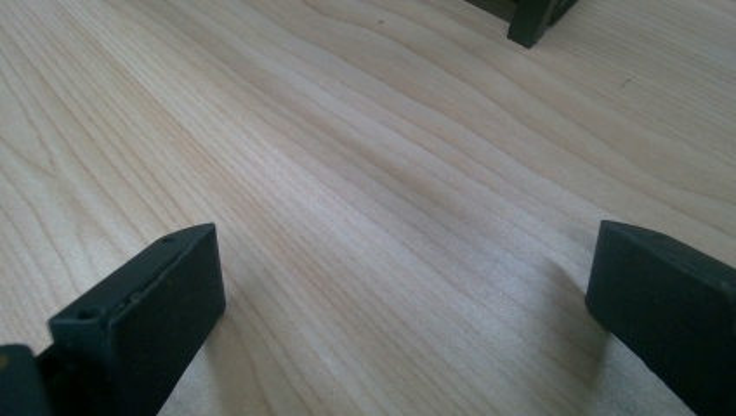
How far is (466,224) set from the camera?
5.54 inches

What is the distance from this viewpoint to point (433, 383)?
0.11 meters

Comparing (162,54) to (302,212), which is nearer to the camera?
(302,212)

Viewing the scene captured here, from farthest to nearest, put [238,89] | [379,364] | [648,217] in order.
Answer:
[238,89], [648,217], [379,364]

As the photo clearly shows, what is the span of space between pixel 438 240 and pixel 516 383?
5.2 centimetres

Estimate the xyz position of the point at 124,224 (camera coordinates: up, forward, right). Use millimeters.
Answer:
(-5, 137, -89)

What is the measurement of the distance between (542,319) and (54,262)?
6.61 inches

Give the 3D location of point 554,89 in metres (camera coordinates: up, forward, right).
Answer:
(0.054, 0.169, 0.085)

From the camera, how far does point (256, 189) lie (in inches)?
5.77

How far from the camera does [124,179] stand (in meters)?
0.15

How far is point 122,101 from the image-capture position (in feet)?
0.54

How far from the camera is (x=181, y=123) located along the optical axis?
0.16 m

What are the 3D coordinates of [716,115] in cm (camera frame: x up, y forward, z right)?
(4.1, 16.1, 15.0)

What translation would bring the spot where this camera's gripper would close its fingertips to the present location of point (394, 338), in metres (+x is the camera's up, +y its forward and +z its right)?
(-0.033, 0.008, 0.000)

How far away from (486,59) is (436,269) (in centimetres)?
10.8

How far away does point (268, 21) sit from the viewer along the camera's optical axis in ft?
0.63

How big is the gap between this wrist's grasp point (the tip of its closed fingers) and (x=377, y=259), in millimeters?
23

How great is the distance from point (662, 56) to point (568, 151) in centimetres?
7.9

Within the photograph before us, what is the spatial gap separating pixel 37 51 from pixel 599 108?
26.1 cm

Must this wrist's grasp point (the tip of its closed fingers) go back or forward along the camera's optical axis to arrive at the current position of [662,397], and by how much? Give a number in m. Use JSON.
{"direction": "back", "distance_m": 0.020}

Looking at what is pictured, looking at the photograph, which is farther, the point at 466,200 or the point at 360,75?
the point at 360,75

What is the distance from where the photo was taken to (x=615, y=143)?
156 millimetres

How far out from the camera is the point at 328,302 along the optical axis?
0.412 ft

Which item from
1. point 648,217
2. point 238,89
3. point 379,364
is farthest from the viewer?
point 238,89

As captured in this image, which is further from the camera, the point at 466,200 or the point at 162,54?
the point at 162,54

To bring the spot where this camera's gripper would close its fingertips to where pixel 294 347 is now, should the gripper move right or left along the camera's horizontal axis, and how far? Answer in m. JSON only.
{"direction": "left", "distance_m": 0.032}

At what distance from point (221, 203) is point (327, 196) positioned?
40 mm
